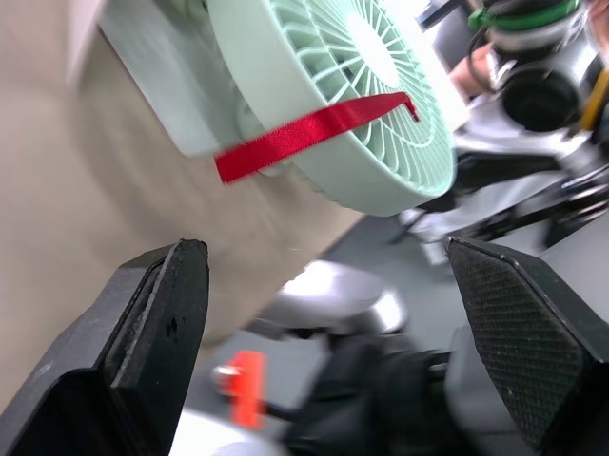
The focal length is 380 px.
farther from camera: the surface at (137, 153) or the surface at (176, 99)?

the surface at (176, 99)

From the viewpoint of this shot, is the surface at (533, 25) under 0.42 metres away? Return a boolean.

true

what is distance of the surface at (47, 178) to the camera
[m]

approximately 0.120 metres

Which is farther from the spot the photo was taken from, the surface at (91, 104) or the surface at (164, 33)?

the surface at (164, 33)

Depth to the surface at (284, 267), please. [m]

approximately 0.174 metres

